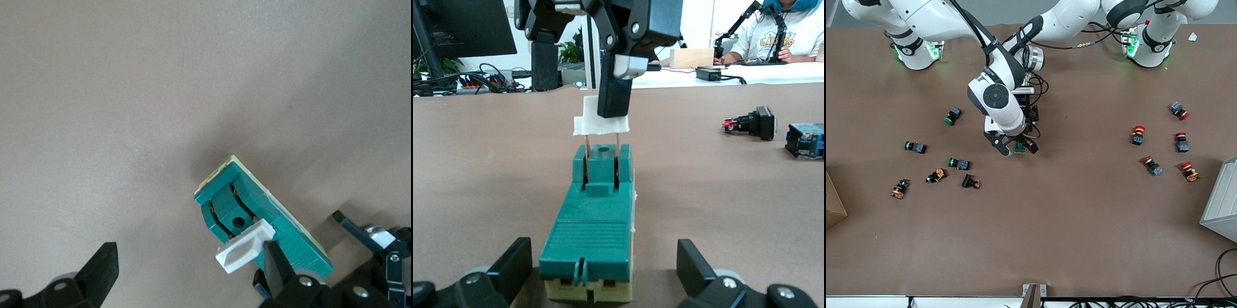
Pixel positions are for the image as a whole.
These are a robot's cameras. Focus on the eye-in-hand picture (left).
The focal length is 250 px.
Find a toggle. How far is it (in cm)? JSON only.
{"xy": [246, 249], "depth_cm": 15.8}
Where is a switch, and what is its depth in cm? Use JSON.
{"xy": [282, 221], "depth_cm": 18.6}
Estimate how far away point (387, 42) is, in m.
0.176
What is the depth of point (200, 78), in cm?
19.5
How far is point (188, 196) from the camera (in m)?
0.222
